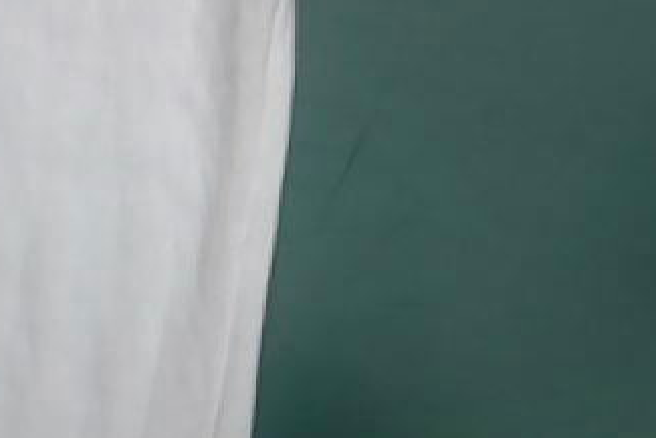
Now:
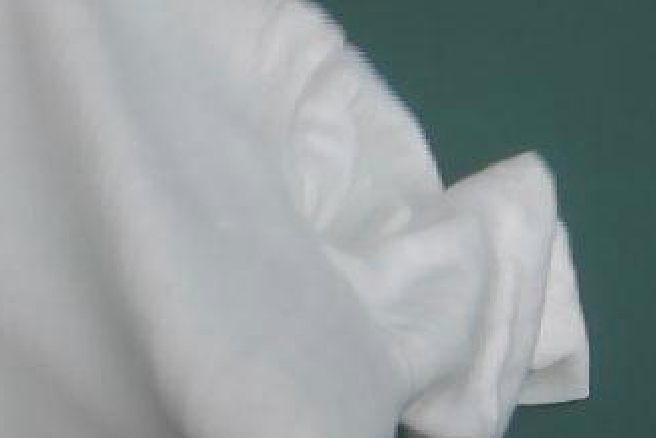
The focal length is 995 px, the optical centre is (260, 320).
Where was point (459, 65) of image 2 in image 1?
out of view
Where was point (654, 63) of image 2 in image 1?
out of view
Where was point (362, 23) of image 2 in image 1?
out of view
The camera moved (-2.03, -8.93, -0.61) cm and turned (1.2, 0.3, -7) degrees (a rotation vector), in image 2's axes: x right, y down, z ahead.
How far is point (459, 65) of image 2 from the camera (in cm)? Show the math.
Match in image 1: out of view, so can't triangulate
Depth by eye ≈ 30.9 cm
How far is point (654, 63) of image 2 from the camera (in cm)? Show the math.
Match in image 1: out of view, so can't triangulate
Depth by eye ≈ 30.8 cm
